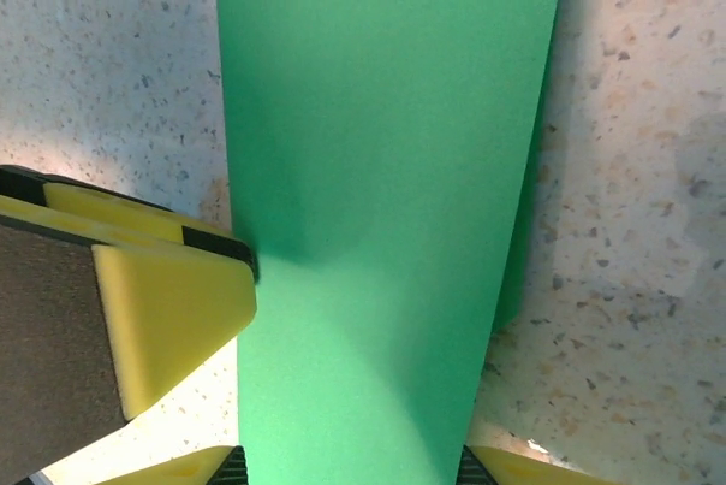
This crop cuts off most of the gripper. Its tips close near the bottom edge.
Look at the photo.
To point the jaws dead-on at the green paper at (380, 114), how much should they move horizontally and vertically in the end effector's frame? Move the gripper 0.7 cm right and 6.1 cm up.
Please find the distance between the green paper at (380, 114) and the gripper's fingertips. About 7.7 cm straight-line.
